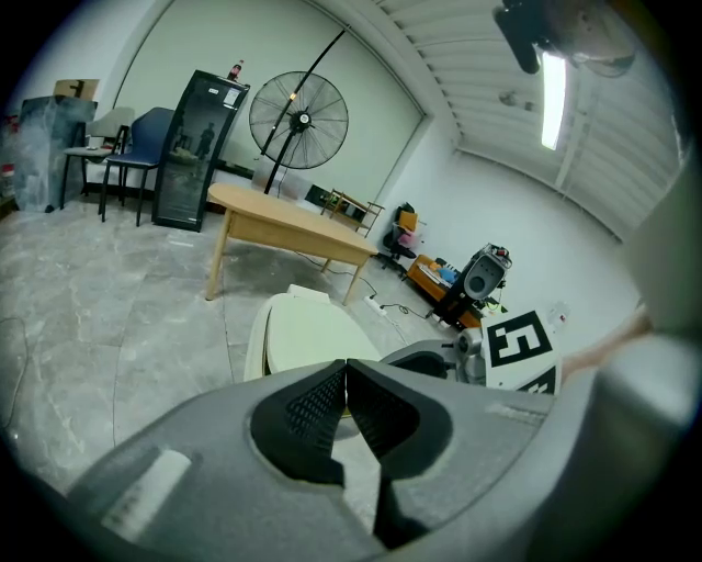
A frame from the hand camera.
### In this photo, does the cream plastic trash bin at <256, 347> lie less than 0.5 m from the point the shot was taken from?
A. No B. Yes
B

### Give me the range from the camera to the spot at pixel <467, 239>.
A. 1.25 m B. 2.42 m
B

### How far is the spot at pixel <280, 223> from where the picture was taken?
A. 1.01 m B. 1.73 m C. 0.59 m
C

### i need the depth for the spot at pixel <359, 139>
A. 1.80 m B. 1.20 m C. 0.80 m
A

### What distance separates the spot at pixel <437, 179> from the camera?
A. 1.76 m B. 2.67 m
B

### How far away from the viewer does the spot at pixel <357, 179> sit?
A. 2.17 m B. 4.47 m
A

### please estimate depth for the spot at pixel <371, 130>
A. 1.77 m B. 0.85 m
A

